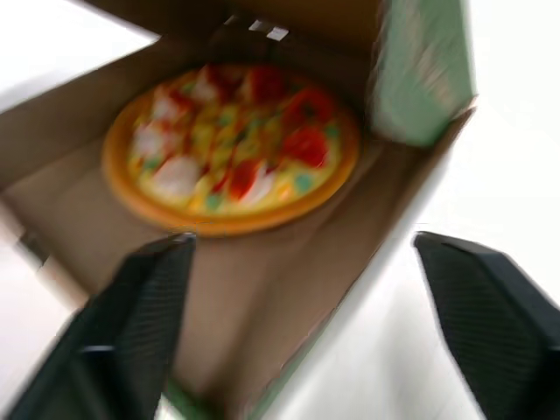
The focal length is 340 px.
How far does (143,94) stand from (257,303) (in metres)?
0.183

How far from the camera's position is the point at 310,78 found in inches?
10.27

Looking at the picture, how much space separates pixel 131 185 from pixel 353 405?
0.547ft

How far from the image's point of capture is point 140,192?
0.662 ft

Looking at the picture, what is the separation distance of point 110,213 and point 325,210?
0.426 feet

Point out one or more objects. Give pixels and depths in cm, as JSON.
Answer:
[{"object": "pizza", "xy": [229, 144], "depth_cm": 22.2}]

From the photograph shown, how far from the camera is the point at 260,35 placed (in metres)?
0.276

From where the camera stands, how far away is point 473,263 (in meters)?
0.074

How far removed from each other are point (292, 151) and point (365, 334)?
115 millimetres

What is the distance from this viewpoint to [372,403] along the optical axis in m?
0.136

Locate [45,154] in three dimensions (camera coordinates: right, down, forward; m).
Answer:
(-0.159, -0.039, 0.230)

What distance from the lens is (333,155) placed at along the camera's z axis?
21.3cm

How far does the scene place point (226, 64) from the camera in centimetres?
27.2

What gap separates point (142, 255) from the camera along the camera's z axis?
0.076 metres

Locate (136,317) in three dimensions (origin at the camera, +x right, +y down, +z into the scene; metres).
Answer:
(-0.026, 0.019, 0.062)

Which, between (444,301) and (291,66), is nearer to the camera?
(444,301)

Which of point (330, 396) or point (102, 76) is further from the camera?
point (102, 76)

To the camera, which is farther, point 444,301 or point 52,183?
point 52,183
